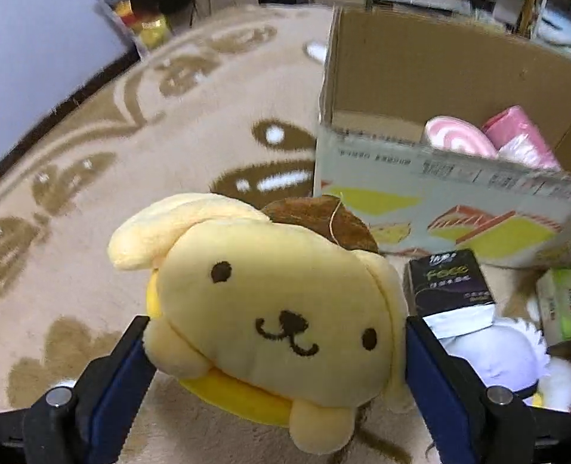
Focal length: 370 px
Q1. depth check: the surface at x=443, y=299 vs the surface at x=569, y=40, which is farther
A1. The surface at x=569, y=40 sits farther back.

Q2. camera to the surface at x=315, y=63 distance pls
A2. Roughly 37.8 centimetres from the viewpoint.

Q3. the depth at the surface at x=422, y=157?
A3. The camera is 16.2 centimetres from the surface at x=422, y=157.

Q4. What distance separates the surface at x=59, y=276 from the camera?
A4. It's roughly 24.2 centimetres from the lens.

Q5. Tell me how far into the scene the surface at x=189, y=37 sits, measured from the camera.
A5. 47.9 centimetres, roughly.

